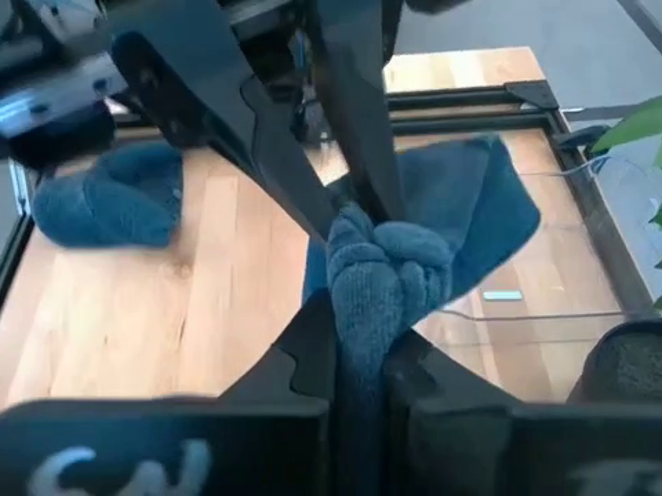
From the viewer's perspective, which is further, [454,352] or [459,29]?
[459,29]

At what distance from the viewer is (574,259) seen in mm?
533

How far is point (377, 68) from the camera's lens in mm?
114

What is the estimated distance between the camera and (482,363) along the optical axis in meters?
0.468

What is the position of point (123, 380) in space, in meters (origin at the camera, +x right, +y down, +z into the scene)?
(-0.221, 0.142, 0.459)

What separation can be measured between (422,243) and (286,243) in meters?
0.463

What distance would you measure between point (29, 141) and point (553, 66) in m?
2.302

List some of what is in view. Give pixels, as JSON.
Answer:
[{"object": "hat", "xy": [482, 207]}]

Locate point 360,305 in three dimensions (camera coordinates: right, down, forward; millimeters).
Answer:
(5, 11, 86)

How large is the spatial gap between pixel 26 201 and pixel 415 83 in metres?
0.599

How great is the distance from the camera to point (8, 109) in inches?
5.17

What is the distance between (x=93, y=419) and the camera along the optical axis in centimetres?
3.3

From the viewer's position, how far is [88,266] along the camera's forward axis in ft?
1.775

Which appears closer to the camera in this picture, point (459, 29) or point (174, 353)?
point (174, 353)

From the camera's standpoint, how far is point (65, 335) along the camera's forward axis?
19.21 inches

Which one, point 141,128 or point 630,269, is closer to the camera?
point 630,269

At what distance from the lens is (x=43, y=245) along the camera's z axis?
0.560m

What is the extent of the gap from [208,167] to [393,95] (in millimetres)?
296
